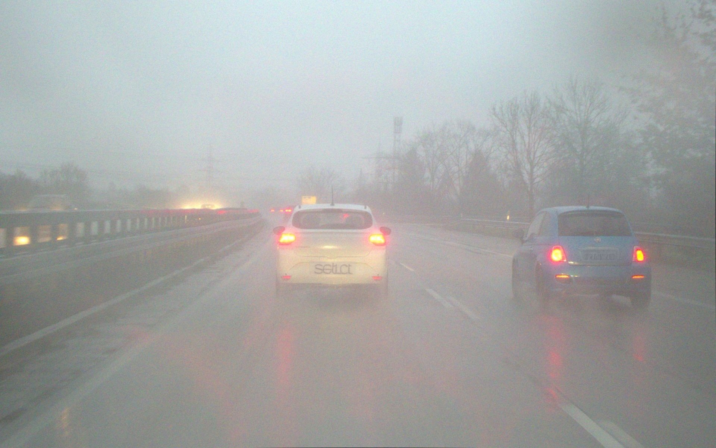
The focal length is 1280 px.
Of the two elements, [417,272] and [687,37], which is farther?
[687,37]

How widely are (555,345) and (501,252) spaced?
1439 mm

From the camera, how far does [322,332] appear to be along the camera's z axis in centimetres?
1813

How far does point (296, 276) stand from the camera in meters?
18.2

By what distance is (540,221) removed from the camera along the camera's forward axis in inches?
688

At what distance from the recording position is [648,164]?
56.6 feet

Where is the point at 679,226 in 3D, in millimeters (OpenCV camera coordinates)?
(4406, 96, 17375)

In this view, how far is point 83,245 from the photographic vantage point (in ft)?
66.9

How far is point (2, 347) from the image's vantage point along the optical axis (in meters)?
11.9

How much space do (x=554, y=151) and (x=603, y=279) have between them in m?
1.87

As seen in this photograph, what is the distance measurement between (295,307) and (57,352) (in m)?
5.86

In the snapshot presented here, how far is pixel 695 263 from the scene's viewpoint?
17279mm

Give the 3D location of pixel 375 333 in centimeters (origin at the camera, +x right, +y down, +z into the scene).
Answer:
(28, 161, 1821)

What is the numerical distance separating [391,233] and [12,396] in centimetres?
892

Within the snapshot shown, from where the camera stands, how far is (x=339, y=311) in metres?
18.2

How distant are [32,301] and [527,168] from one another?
22.6 ft

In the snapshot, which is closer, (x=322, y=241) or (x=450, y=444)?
(x=450, y=444)

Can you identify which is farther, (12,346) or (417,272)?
(417,272)

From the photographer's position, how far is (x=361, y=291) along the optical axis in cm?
1812

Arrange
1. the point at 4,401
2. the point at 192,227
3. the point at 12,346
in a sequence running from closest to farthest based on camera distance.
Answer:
the point at 4,401 < the point at 12,346 < the point at 192,227

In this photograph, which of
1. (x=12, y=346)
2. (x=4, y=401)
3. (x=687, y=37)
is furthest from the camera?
(x=687, y=37)

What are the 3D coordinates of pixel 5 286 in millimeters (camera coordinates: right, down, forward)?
(-3807, 720, 13908)

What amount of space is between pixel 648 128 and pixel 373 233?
4.08m
